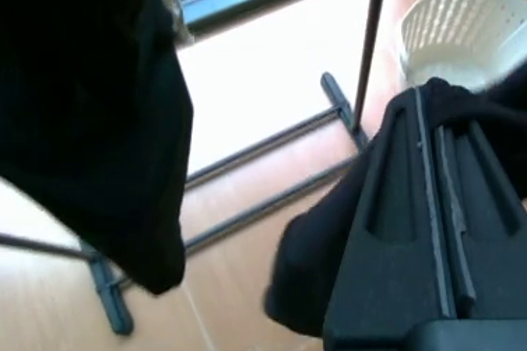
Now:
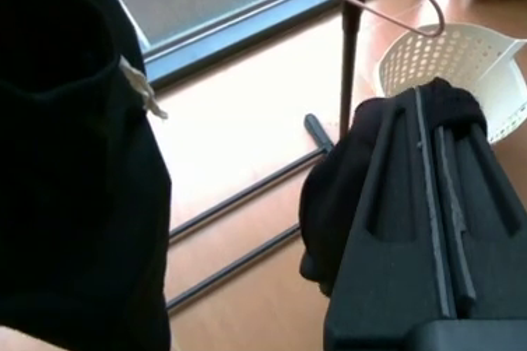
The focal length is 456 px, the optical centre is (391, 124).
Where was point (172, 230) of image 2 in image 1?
[189, 174]
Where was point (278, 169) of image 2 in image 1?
[293, 125]
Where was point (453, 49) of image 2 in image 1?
[475, 15]
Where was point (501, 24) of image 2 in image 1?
out of view
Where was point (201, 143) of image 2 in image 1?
[219, 94]
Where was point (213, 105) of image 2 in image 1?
[232, 58]
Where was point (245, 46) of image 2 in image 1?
[266, 2]
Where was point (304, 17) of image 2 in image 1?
out of view
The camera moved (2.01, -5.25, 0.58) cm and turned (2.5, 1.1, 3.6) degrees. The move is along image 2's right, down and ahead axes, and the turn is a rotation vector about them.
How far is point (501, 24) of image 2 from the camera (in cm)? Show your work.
Match in image 1: out of view, so can't triangulate
Estimated depth ~ 161.2 cm
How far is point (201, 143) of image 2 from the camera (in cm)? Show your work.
Match in image 1: (219, 94)
Lens distortion: small
Without the rotation = (219, 94) rotated by (-2.5, -1.1, -3.6) degrees = (208, 125)
Parallax in y = 125 - 143 = -18 px
Pixels from centre = 125 - 124 = 1 px
Depth = (focal length * move down - pixels from centre * move ahead) / parallax = (456 * (-5.25) - 1 * 0.58) / (-18) = (-2394 - 0.58) / (-18) = -2394.58 / (-18) = 133.0 cm
